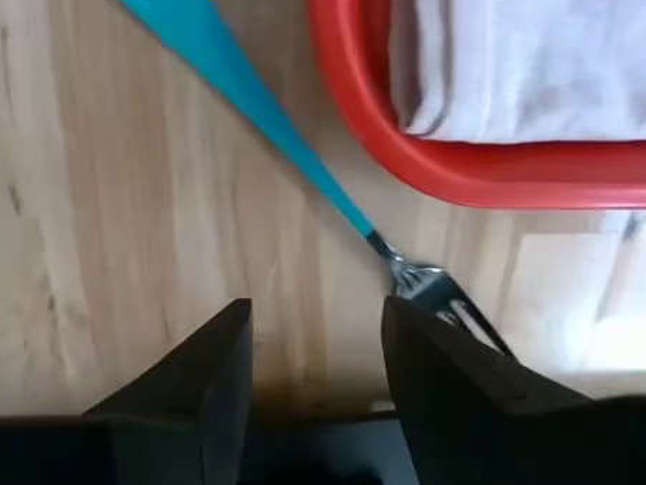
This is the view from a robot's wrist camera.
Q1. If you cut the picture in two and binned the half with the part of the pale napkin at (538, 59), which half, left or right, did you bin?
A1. Right

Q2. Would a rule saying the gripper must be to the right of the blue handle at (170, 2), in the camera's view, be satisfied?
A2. Yes

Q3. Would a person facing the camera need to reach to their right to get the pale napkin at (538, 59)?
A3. No

